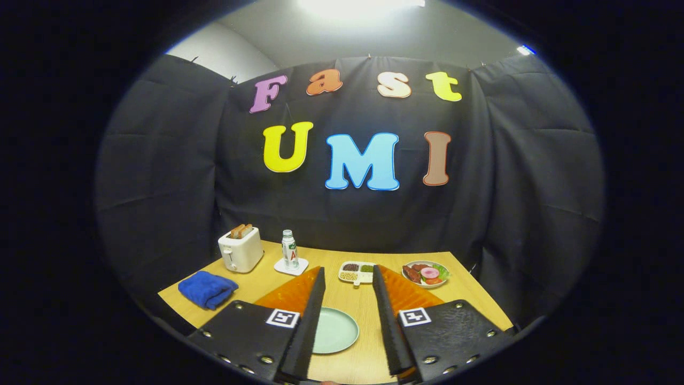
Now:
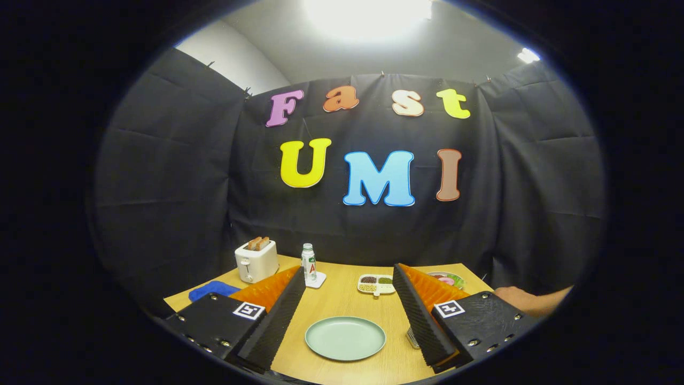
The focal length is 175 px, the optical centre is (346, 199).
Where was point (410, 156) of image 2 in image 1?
[395, 138]
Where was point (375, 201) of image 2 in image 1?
[358, 185]
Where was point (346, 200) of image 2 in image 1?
[328, 184]
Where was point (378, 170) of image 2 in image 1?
[361, 152]
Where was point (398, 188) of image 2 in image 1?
[382, 171]
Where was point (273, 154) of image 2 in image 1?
[256, 140]
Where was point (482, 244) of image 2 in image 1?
[471, 232]
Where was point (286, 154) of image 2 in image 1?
[269, 139]
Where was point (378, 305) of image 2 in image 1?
[357, 295]
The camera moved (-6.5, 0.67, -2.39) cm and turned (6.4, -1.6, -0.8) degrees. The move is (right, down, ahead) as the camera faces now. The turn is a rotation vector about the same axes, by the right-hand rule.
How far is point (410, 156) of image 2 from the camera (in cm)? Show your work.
In image 1: (395, 138)
Lens distortion: too large to triangulate
Depth ~ 85.2 cm
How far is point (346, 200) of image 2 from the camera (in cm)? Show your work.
In image 1: (328, 184)
Lens distortion: small
Corrected for the turn = (328, 184) rotated by (-6.4, 1.6, 0.8) degrees = (333, 203)
Shift in x = 333 - 346 = -13 px
Pixels from centre = 333 - 346 = -13 px
Depth = (focal length * move right - pixels from centre * move ahead) / shift = (175 * (-6.5) - (-13) * (-2.39)) / (-13) = (-1137.5 - 31.07) / (-13) = -1168.57 / (-13) = 89.9 cm
